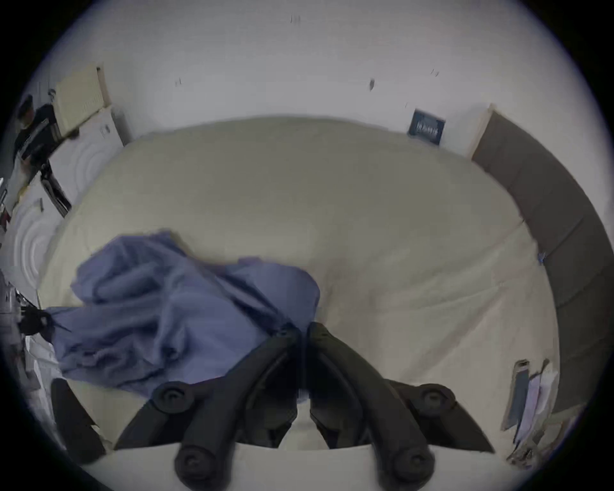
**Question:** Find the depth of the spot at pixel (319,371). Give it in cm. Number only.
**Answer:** 7.4

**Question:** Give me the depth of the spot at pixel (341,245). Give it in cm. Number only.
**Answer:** 26.1

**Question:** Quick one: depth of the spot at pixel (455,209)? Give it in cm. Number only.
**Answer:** 31.9

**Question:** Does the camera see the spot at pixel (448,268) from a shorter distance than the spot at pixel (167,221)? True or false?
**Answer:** True.

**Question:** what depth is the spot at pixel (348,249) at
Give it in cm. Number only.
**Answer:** 25.7

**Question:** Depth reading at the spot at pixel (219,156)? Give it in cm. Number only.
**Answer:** 41.4

